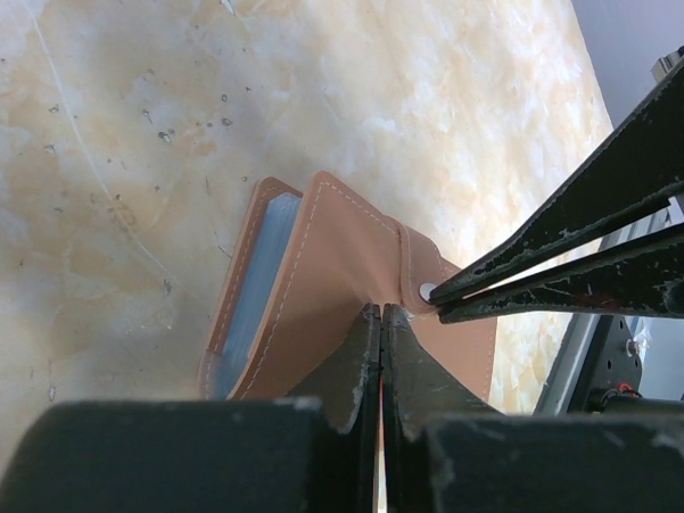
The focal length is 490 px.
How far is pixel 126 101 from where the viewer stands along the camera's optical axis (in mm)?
137

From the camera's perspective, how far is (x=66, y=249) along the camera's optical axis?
12.4 cm

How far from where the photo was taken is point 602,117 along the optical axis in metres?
0.395

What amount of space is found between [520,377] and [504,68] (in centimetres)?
18.0

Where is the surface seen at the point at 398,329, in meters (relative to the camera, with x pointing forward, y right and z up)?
(0.120, 0.014, -0.018)

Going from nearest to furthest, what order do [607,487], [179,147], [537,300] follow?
1. [607,487]
2. [537,300]
3. [179,147]

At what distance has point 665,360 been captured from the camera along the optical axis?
439 millimetres

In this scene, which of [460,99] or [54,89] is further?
[460,99]

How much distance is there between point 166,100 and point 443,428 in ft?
0.450

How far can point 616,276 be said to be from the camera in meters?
0.101

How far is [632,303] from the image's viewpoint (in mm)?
100

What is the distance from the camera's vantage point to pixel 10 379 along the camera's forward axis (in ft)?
0.375

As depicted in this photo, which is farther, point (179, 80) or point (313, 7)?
point (313, 7)

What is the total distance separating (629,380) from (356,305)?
302 millimetres

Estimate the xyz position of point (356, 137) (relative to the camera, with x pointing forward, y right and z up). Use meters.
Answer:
(0.195, 0.006, 0.047)

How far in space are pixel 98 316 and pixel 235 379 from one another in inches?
1.62

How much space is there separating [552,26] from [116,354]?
355 millimetres

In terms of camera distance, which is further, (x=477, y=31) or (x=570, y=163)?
(x=570, y=163)

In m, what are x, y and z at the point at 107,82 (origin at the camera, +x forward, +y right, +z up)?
(0.134, -0.061, 0.046)

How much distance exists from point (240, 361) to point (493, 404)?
15.0 cm

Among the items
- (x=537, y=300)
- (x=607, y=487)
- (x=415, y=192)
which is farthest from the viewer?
(x=415, y=192)

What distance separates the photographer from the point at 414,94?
22.3 cm

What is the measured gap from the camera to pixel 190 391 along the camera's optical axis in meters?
0.141
